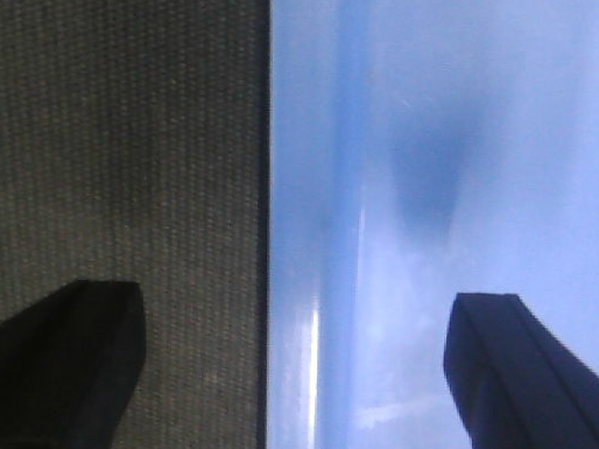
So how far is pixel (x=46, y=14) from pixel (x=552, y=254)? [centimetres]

14.3 cm

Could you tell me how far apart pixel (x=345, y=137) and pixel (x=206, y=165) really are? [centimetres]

3.7 cm

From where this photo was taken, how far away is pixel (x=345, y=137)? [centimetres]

14.7 cm

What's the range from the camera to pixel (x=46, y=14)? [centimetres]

13.8 cm

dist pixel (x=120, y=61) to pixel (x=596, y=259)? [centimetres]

13.5 cm

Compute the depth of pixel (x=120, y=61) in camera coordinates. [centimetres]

14.3 cm

